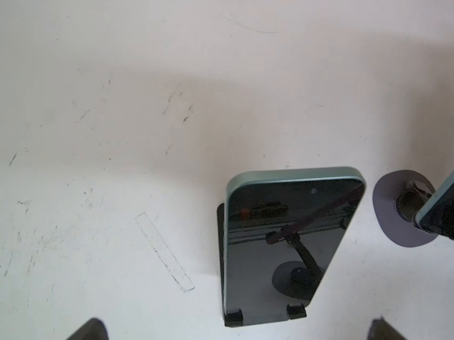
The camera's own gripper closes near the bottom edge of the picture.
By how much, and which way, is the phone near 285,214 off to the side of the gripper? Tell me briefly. Maybe 2.7 cm right.
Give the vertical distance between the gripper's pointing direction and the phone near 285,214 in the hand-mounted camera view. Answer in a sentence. Nudge it 0.2 cm up.
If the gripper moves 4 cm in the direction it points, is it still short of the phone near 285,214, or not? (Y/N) Y
